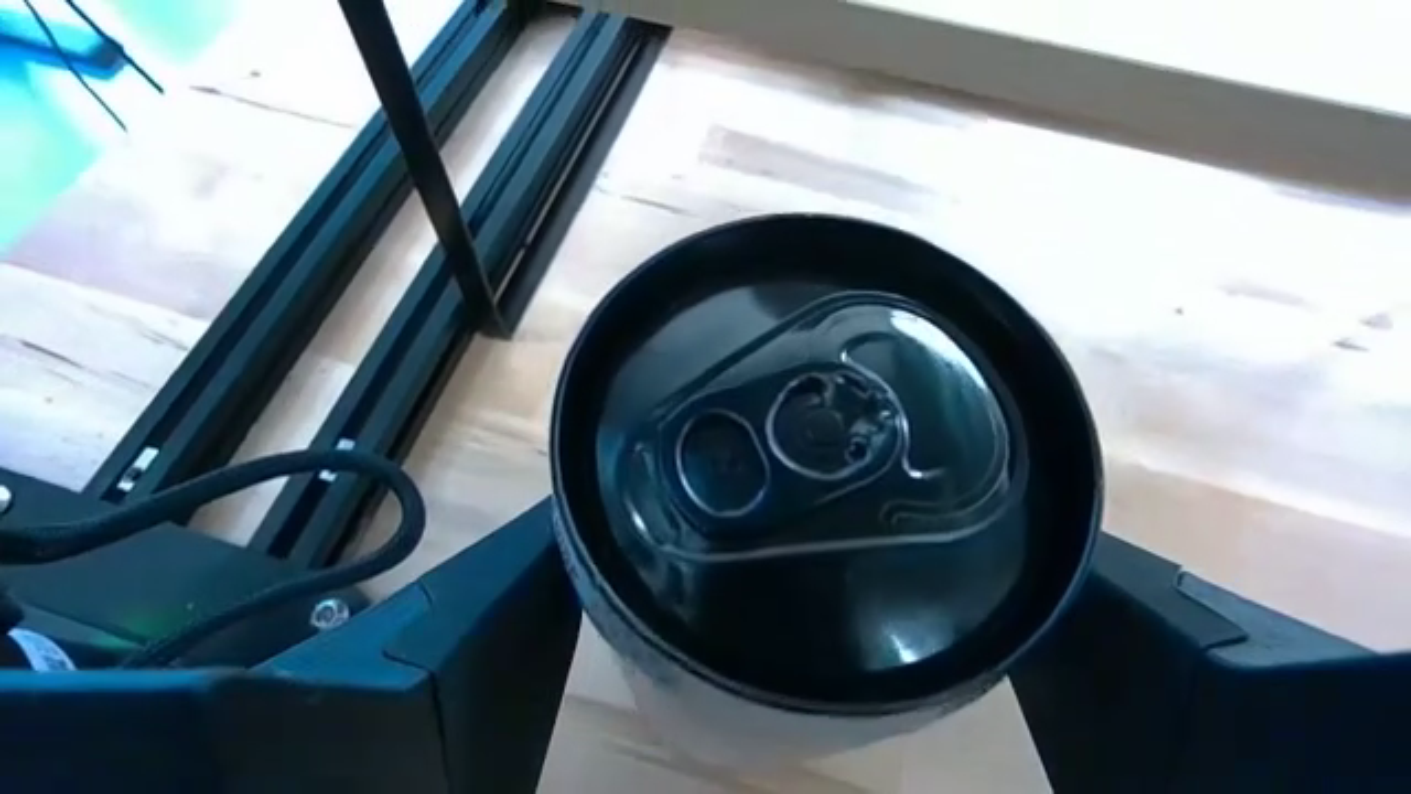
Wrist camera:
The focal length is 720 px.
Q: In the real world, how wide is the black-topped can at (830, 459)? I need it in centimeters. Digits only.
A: 6
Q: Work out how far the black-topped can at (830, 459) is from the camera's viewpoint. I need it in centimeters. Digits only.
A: 8
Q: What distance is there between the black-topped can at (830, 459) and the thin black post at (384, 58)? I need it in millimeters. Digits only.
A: 138
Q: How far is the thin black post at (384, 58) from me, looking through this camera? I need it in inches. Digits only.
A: 6
